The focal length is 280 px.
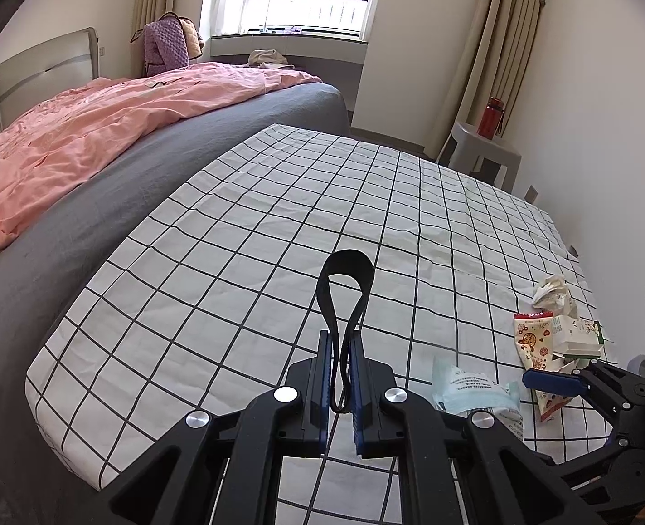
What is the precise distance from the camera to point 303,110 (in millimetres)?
728

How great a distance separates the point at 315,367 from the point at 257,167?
388mm

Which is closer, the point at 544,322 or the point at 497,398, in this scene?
the point at 497,398

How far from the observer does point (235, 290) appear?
0.245 m

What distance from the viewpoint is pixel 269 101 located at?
65.5cm

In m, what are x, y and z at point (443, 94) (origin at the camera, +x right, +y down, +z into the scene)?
(0.808, -1.179, 1.545)

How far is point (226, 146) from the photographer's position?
441mm

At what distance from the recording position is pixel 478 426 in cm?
5.6

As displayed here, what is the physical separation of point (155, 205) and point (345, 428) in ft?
1.079

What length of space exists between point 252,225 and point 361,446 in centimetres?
28.3

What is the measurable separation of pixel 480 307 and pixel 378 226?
157 millimetres

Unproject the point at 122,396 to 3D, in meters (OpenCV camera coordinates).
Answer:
(-0.153, 0.097, 0.152)

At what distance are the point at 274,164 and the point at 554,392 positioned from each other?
0.469 meters

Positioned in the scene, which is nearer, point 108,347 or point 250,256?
point 108,347

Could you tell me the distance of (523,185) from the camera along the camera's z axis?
45.62 inches

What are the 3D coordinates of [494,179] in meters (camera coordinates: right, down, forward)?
(0.741, -0.376, 1.014)

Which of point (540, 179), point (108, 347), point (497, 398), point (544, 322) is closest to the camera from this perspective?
point (497, 398)

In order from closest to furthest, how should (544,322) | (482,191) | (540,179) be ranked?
(544,322) → (482,191) → (540,179)

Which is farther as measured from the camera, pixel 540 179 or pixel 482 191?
pixel 540 179

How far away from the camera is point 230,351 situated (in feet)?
0.657

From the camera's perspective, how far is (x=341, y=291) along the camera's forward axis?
261mm

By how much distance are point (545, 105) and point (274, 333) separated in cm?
168.2

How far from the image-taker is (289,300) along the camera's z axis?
0.245 meters
